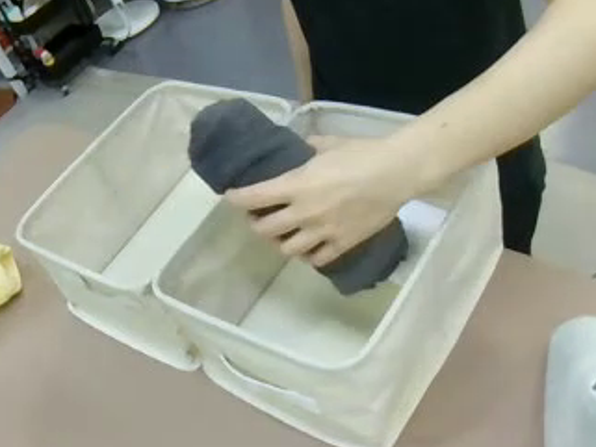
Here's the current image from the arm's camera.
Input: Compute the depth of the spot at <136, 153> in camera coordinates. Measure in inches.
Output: 32.4 in
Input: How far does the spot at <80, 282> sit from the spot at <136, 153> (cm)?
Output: 22.0 cm
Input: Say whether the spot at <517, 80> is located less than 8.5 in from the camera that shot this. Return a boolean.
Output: false
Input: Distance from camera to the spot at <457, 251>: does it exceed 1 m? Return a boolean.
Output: false
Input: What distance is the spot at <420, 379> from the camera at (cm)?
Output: 58.4 cm
